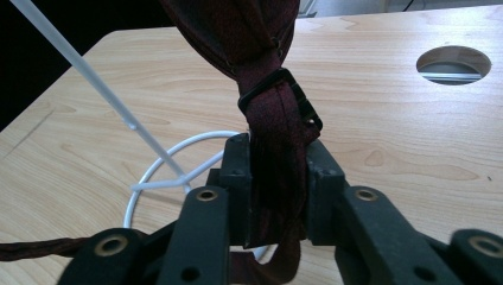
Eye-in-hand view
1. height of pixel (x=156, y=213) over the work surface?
0 mm.
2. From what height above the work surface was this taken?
172 mm.
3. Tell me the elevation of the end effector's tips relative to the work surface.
81 mm.
